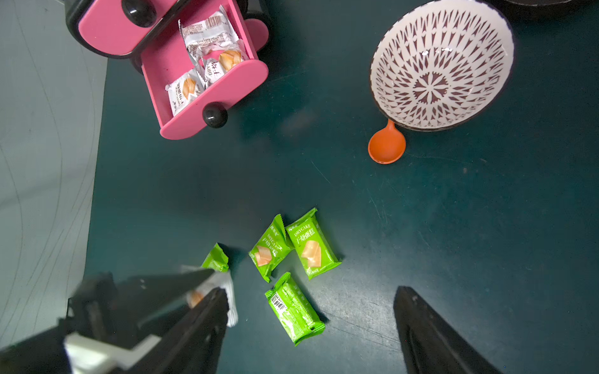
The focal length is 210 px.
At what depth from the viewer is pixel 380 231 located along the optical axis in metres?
0.258

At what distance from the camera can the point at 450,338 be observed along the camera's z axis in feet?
0.201

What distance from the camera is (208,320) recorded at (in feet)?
0.283

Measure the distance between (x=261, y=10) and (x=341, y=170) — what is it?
0.798 ft

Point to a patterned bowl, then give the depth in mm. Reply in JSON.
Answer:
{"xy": [441, 61], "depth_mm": 220}

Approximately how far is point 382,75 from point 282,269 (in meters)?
0.263

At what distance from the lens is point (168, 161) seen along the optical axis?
44.5 cm

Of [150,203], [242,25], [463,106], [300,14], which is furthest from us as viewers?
[150,203]

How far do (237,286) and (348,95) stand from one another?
31.7cm

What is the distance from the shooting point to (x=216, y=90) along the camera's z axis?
25.9 centimetres

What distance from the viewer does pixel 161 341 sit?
0.070 metres

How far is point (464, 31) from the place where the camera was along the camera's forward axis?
0.200m

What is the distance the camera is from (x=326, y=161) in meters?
0.295

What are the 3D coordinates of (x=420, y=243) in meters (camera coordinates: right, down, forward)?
(0.137, 0.059, 0.239)

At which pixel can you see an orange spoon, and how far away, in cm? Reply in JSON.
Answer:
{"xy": [386, 147], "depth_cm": 25.6}

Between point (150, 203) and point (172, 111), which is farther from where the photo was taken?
point (150, 203)

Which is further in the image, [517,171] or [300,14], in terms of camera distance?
[300,14]

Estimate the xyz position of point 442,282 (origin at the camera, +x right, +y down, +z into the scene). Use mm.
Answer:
(154, 95, 228)

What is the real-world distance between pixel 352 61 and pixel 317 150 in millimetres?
124

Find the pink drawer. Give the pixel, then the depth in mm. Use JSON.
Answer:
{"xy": [222, 91], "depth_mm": 264}
